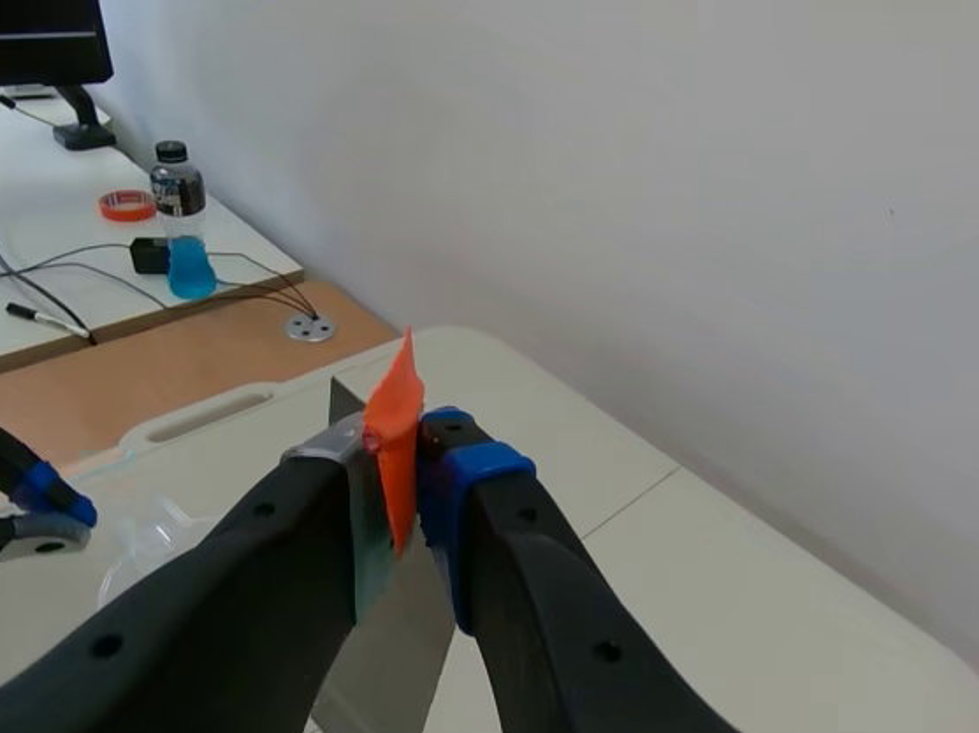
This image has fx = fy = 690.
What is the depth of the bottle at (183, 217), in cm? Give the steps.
Actual span: about 22.8 cm
Edges: (170, 142), (198, 297)
Span in pixels = sqrt((198 - 170)^2 + (297 - 142)^2) = 158 px
Distance = focal length * actual span / span in pixels = 690 * 22.8 / 158 = 99.6 cm
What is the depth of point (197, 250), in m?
1.035
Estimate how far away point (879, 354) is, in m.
0.553
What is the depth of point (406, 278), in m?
0.986
